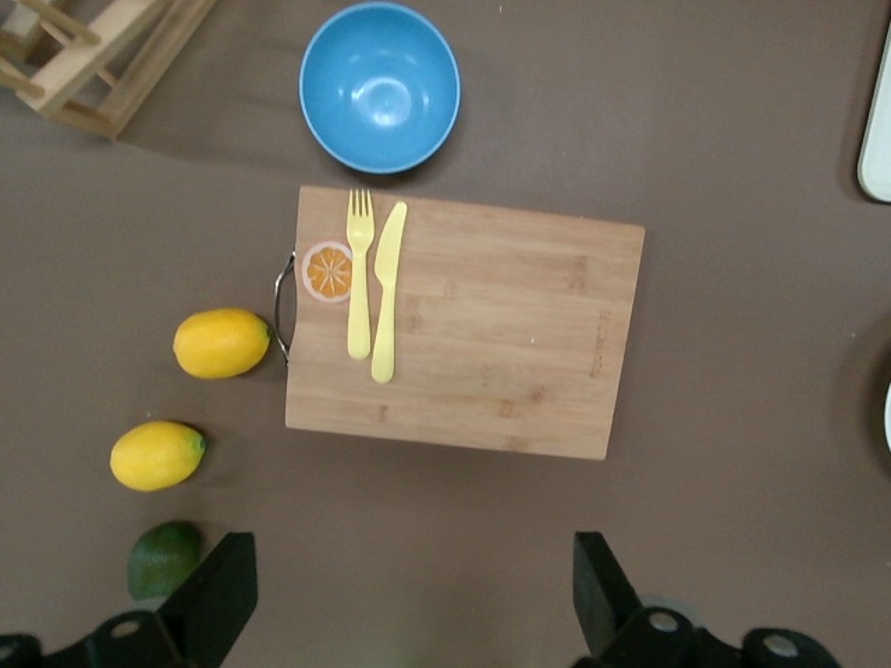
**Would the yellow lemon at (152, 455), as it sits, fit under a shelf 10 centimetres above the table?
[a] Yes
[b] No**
a

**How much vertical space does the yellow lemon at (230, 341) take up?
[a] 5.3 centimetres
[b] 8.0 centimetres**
a

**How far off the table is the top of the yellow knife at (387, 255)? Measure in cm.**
1.5 centimetres

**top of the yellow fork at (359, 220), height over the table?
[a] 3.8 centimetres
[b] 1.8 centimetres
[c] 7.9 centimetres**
b

